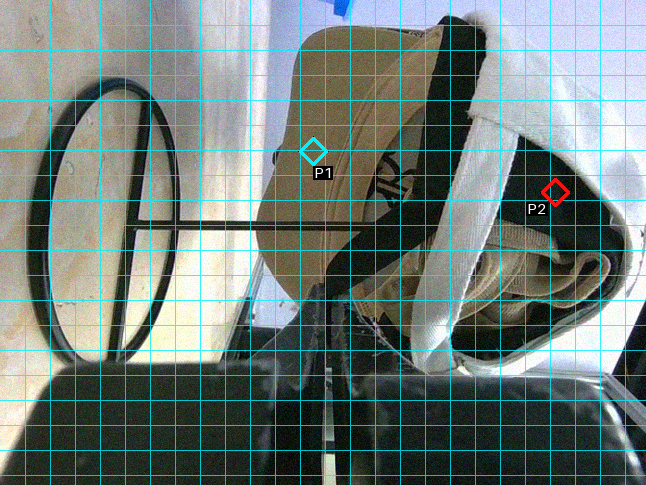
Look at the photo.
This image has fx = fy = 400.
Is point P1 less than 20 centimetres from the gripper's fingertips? Yep
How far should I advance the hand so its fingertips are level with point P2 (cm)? 3.1 centimetres
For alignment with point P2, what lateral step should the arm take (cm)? Right: 8.6 centimetres
